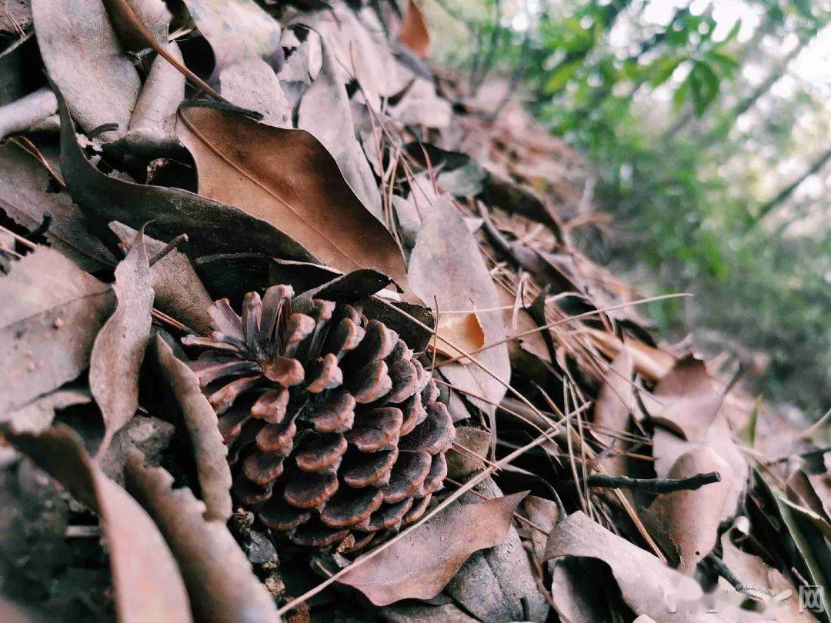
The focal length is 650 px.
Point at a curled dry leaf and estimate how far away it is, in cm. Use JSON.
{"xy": [166, 208], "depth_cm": 16.4}
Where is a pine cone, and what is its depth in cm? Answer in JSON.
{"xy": [322, 418], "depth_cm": 15.0}
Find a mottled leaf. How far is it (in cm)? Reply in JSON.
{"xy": [123, 342], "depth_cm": 14.7}
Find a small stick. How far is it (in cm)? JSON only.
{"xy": [652, 481], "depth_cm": 19.0}
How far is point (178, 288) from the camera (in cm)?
16.8
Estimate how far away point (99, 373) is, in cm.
14.0
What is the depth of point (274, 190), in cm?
18.8
